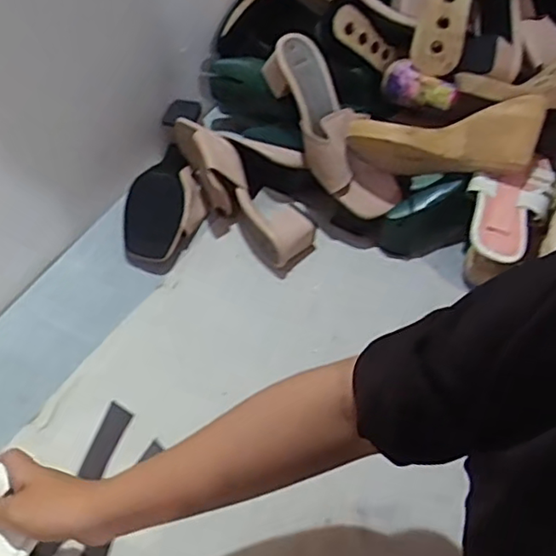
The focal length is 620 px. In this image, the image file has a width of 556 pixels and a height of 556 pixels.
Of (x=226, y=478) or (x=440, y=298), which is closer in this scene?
(x=226, y=478)

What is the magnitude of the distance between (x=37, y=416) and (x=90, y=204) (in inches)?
10.90

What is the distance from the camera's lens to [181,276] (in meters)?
0.775

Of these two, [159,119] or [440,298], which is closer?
[440,298]

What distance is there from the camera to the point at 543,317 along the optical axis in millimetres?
283

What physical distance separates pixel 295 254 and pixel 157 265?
0.174 m

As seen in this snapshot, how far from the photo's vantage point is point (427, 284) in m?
0.746

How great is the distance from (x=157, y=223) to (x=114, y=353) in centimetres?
17.4

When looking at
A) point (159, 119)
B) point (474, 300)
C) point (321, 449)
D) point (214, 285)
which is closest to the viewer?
point (474, 300)

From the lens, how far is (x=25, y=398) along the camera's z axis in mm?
728

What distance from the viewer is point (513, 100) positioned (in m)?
0.677

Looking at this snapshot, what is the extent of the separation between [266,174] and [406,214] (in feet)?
0.593

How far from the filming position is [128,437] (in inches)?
26.55

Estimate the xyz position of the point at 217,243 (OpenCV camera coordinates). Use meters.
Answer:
(-0.078, -0.045, 0.807)

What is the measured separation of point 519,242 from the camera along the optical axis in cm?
63.7

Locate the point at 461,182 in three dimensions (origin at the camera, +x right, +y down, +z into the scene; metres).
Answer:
(0.210, -0.109, 0.709)

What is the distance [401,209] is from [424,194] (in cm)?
3.5

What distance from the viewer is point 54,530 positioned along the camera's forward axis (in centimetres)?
45.8

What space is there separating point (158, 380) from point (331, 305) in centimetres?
21.9

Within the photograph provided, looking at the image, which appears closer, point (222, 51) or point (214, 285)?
point (214, 285)

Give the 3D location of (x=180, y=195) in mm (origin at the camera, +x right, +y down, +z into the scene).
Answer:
(-127, -107, 808)

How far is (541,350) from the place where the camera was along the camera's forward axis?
28.6cm

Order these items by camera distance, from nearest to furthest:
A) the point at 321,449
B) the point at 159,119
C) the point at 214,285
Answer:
the point at 321,449 → the point at 214,285 → the point at 159,119
